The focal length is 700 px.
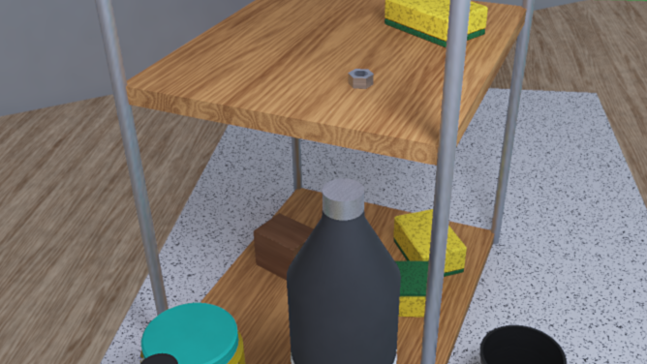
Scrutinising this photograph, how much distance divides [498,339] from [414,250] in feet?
0.598

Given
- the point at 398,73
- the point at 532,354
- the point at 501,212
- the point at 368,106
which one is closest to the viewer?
the point at 368,106

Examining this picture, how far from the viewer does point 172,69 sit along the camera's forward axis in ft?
2.121

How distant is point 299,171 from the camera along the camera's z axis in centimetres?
102.4

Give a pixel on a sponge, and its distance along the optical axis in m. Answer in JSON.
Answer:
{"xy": [429, 15], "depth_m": 0.680}

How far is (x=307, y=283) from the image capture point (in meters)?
0.512

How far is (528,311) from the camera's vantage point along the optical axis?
0.836m

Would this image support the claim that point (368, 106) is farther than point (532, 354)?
No

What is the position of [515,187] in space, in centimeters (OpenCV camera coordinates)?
(29.3, 0.8, 106.5)

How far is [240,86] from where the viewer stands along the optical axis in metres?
0.612

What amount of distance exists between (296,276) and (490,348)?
0.917ft

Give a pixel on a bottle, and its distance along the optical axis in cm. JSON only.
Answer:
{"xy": [343, 320], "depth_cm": 50.6}

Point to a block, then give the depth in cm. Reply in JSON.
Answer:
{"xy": [279, 243], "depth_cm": 84.0}

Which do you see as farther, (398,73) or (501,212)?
(501,212)

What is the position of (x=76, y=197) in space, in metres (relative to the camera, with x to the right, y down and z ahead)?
(-0.974, 0.059, 2.778)

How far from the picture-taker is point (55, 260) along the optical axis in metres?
2.439

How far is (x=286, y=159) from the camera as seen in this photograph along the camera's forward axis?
3.767 ft

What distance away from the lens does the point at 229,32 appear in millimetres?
724

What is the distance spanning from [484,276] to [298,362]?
405mm

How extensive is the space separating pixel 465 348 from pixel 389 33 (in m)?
0.359
